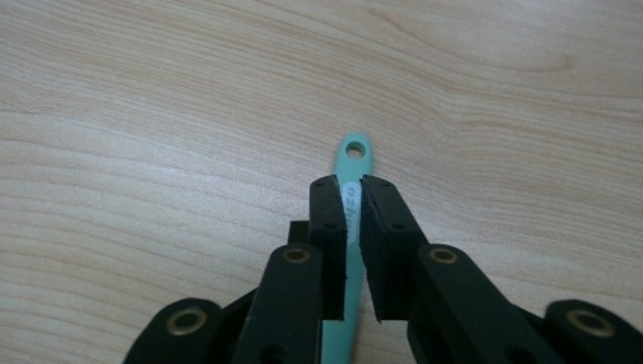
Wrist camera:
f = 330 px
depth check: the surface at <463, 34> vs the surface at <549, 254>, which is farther surface at <463, 34>
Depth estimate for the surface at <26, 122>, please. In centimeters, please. 14.5
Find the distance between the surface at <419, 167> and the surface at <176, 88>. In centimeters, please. 11.4
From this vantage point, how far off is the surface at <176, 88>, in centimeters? 15.0
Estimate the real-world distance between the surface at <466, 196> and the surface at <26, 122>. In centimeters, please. 19.5
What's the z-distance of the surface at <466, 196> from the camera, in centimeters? 13.8
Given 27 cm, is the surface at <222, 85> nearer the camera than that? yes
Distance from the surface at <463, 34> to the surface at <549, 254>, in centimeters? 10.6
